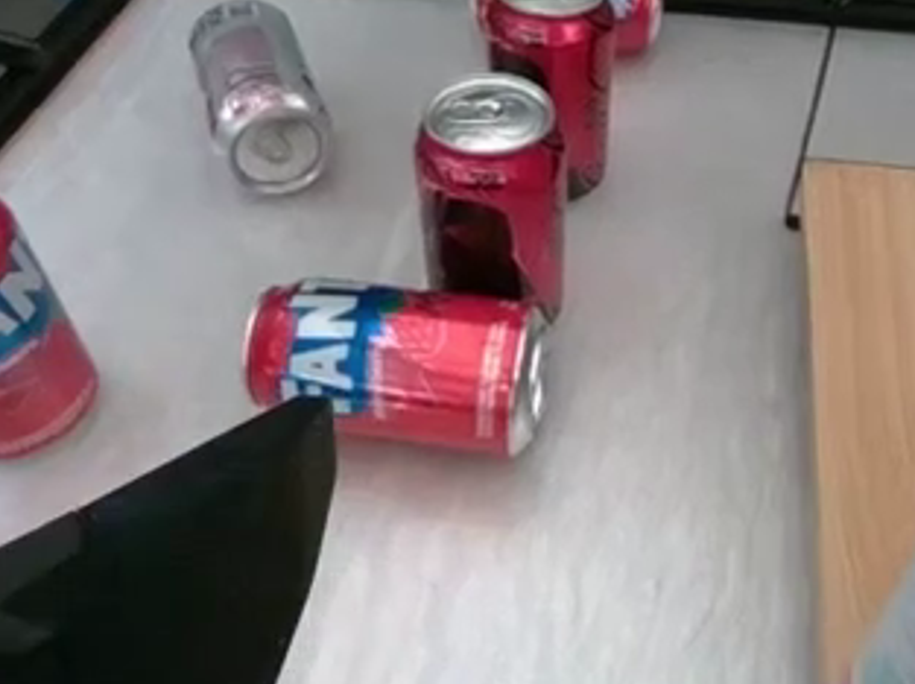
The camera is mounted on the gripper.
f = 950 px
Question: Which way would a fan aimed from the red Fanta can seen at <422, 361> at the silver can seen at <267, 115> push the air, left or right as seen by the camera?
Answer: Left

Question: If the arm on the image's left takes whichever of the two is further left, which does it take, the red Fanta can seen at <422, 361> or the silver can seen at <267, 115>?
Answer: The silver can

